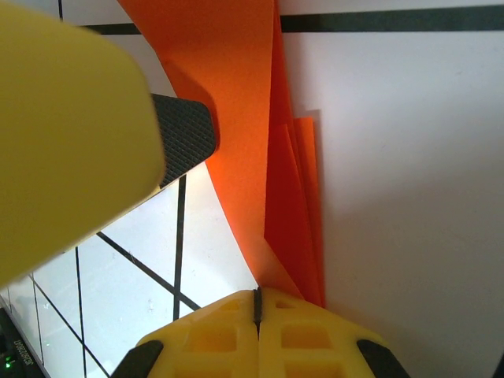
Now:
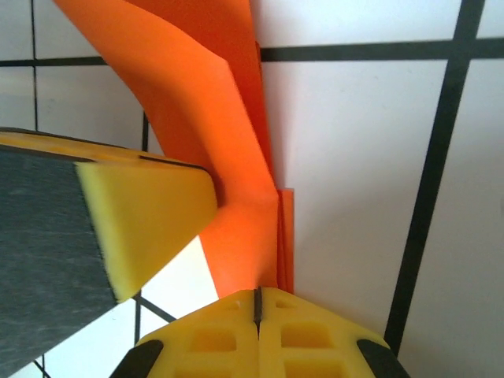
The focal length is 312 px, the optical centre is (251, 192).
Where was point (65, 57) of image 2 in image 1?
[94, 23]
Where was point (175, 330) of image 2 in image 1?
on the gripper
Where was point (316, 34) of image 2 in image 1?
out of view
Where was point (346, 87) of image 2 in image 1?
[468, 70]
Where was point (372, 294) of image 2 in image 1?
[474, 336]
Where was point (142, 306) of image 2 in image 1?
[180, 302]
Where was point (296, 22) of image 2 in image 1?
out of view
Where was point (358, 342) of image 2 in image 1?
on the gripper
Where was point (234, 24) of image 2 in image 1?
out of view
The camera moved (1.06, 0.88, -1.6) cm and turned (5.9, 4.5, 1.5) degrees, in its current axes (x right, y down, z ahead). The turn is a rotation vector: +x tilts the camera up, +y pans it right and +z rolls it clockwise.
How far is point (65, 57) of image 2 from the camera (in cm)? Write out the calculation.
Match in image 1: (94, 23)
Lens distortion: small
Corrected for the turn = (94, 23) rotated by (-5.9, -4.5, -1.5) degrees = (67, 61)
Shift in y = 61 - 57 = 4 px, too small to triangulate
Depth by eye ≈ 15.1 cm
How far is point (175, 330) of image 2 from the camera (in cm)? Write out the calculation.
Match in image 1: it moves with the camera, so can't triangulate
Depth by eye ≈ 6.8 cm
